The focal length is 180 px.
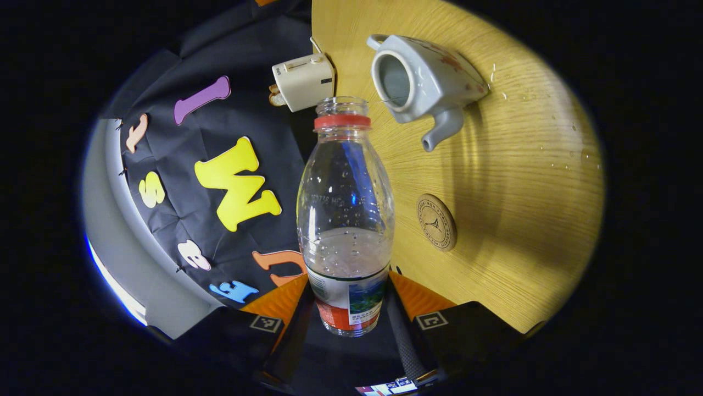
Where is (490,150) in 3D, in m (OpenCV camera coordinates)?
(0.124, -0.052, 0.113)

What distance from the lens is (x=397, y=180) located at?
0.347 metres

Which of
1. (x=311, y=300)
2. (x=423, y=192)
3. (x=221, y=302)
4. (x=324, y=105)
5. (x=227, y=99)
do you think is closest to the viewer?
(x=324, y=105)

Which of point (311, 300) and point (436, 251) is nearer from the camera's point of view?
point (311, 300)

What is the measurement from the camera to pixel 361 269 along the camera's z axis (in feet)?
0.277

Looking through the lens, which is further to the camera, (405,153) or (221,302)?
(221,302)

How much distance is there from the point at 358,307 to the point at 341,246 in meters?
0.054

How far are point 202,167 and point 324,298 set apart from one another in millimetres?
775

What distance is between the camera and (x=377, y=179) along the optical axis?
0.085m

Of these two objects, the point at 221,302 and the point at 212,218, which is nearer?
the point at 212,218

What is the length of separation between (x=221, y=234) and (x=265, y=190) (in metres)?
0.353

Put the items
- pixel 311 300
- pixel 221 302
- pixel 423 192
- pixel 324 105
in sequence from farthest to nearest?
pixel 221 302 → pixel 423 192 → pixel 311 300 → pixel 324 105

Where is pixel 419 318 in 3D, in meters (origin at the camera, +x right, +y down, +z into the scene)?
(0.032, 0.062, 0.061)

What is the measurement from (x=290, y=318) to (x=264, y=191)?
0.626 m

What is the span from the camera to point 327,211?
0.080 m

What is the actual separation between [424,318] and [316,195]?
3.36 inches

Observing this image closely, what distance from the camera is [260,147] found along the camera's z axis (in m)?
0.554

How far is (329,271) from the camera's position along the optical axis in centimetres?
8.5

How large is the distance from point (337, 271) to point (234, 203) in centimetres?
69.4

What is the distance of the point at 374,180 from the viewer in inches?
3.30

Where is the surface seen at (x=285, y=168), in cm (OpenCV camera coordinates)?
(-23.4, -14.2, 58.9)

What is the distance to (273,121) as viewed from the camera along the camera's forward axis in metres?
0.539

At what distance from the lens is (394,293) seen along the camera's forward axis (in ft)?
0.313
